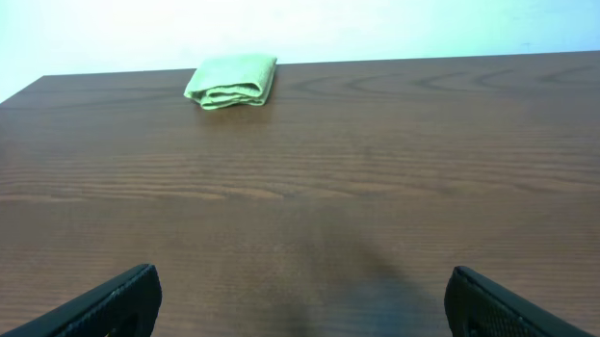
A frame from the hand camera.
### How far back from the lens is point column 323, row 286? Roughly is fine. Write numbers in words.
Twenty-five centimetres

### I need the actual distance from point column 397, row 181 to point column 540, row 322, not the on-screen one. Roughly is fine. Write numbers in words.
Twenty-eight centimetres

### In this picture, how far from the camera is point column 540, row 322? Roughly is fine. Write numbers in words.
Six centimetres

### Tell me how far into the scene point column 397, row 181 sits, measured from the camera. Roughly is fine. Write numbers in words.
Thirty-four centimetres

### Estimate the camera's range to point column 433, row 219. Roughly is fine. Write numbers in words.
Twenty-nine centimetres

